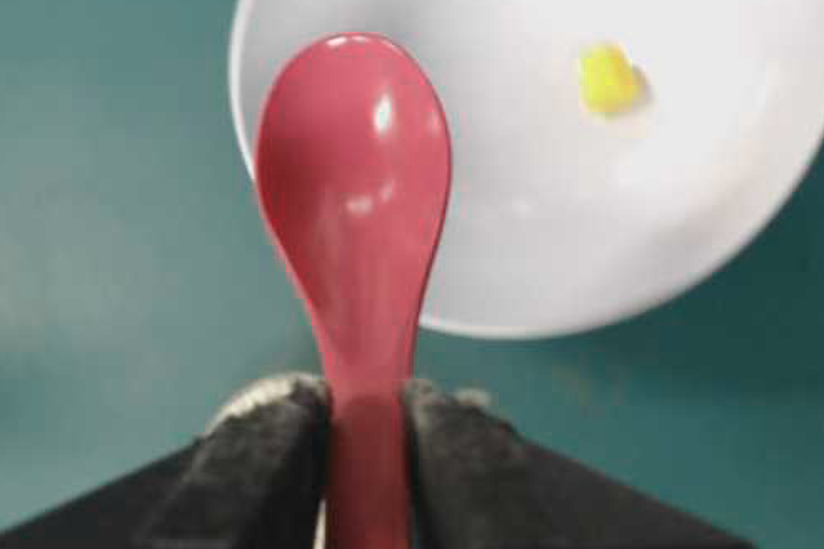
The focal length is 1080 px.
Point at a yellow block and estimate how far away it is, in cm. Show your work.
Position in the image: (607, 79)
Endpoints: (590, 48), (622, 111)
Apparent span = sqrt((622 - 590)^2 + (111 - 48)^2) = 71 px
True span: about 2.0 cm
Depth = focal length * true span / apparent span = 1080 * 2.0 / 71 = 30.4 cm
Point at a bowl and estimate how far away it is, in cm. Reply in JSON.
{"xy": [726, 202], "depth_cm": 27.4}
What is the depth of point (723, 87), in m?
0.29
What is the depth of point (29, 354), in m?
0.37
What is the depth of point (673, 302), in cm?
31.6
